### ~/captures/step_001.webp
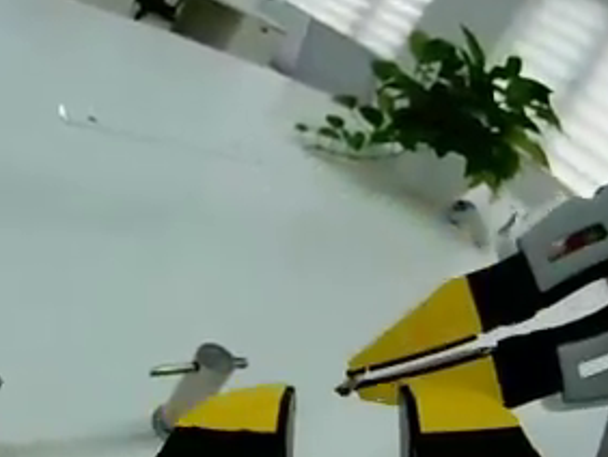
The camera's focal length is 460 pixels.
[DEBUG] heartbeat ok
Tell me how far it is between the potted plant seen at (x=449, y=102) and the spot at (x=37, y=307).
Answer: Close to 78.7 centimeters.
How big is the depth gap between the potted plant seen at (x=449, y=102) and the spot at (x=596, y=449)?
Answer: The gap is 40.9 centimeters.
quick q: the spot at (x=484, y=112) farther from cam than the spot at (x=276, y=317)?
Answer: Yep
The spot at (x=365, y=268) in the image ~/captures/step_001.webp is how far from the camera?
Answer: Around 52.5 centimeters.
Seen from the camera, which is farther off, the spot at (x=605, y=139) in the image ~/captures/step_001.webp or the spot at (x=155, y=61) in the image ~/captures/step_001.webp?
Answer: The spot at (x=605, y=139) in the image ~/captures/step_001.webp is farther.
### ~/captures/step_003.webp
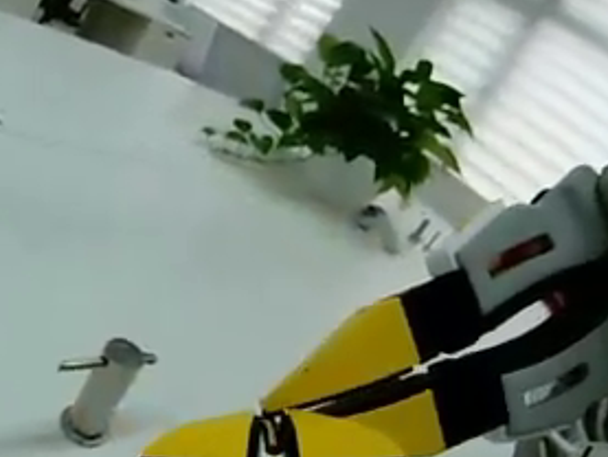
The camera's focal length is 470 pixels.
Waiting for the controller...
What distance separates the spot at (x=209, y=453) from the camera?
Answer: The camera is 8.8 centimeters from the spot at (x=209, y=453).
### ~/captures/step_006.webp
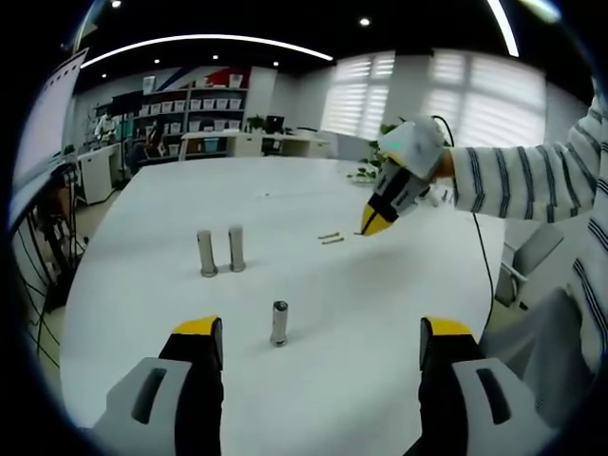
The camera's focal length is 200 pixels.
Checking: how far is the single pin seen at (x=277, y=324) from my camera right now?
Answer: Maybe 16.8 centimeters.
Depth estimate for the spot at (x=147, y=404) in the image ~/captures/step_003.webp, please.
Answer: About 25.5 centimeters.
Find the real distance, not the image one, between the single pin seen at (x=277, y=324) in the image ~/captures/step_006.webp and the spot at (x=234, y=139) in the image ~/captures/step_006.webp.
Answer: That's roughly 304.8 centimeters.
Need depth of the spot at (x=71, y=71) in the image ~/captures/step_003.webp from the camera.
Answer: Around 70.7 centimeters.
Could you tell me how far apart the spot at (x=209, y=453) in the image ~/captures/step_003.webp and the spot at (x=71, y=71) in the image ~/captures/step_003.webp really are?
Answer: About 79.7 centimeters, straight-line.
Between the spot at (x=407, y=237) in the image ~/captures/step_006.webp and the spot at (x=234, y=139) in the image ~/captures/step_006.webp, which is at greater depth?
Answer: The spot at (x=234, y=139) in the image ~/captures/step_006.webp lies farther out.
